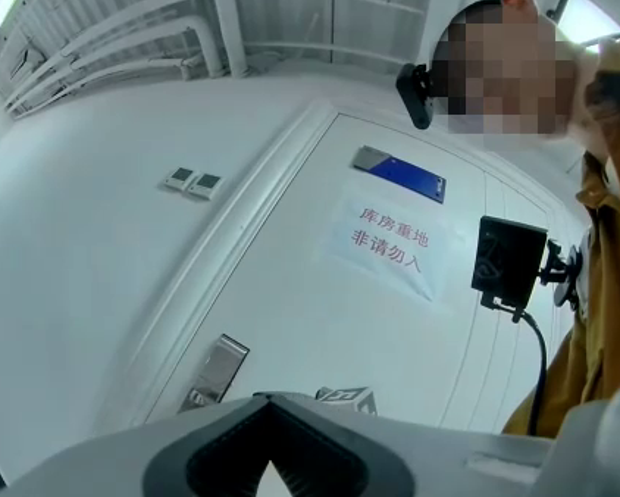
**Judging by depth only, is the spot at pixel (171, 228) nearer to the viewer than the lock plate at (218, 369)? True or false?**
False.

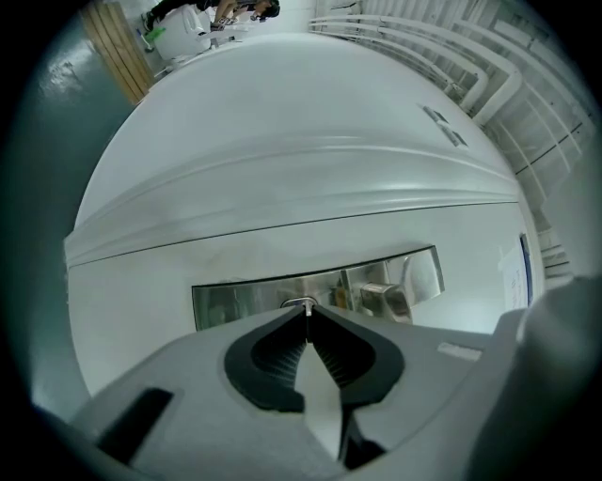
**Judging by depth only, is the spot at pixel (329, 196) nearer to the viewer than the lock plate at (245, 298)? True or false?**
False.

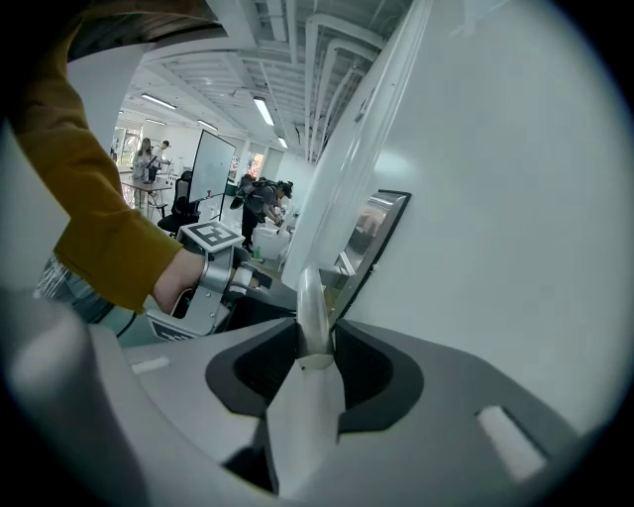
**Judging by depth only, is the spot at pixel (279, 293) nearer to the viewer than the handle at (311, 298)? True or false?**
False.

